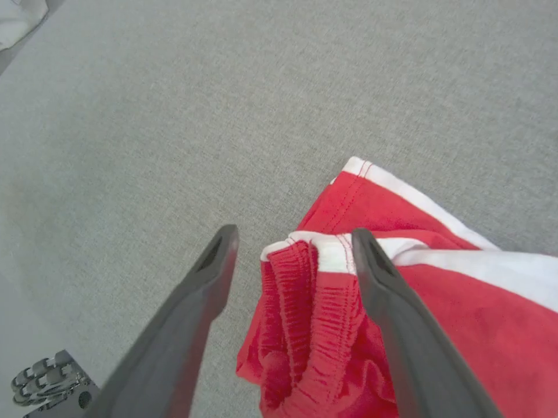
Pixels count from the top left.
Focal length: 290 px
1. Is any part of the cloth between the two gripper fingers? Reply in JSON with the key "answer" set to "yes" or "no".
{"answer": "yes"}
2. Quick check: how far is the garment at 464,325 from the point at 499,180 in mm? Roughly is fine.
About 100 mm.
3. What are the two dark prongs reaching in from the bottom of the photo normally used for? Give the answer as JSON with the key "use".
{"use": "gripping and picking up objects"}
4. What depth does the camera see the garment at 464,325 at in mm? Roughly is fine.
About 128 mm.
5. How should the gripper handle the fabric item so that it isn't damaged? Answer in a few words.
Pinch a fold and lift gently.
